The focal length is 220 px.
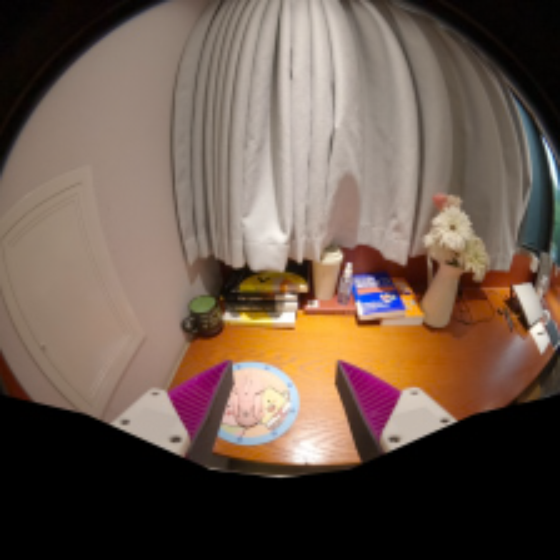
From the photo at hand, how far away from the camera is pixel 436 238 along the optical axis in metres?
0.422

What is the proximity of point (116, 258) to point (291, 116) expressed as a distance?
444 mm

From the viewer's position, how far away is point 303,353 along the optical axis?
534 mm

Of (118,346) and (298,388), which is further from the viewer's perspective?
(298,388)

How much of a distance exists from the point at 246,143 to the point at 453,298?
2.323ft

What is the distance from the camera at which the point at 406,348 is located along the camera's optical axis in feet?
1.660

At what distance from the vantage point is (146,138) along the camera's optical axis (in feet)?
1.044

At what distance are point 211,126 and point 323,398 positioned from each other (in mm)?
678

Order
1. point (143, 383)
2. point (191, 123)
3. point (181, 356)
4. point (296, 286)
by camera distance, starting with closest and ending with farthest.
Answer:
point (143, 383) → point (191, 123) → point (181, 356) → point (296, 286)

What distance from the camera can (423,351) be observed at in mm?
486

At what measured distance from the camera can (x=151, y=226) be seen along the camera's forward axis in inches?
15.88

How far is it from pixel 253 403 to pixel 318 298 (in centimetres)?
38.3

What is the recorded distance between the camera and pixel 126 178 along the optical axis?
29.9cm

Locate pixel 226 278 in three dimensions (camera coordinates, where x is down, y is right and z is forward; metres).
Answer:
(-0.002, -0.207, 0.820)

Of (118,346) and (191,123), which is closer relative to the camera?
(118,346)

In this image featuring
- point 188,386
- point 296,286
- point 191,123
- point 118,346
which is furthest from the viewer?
point 296,286

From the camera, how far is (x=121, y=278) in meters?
0.323

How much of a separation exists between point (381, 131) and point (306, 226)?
1.220ft

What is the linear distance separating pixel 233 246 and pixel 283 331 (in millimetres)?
275

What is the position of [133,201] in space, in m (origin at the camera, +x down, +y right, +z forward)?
(-0.153, -0.287, 0.335)

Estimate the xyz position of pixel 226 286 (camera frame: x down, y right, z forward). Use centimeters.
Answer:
(2.2, -17.6, 69.5)

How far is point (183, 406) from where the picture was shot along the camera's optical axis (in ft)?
0.294
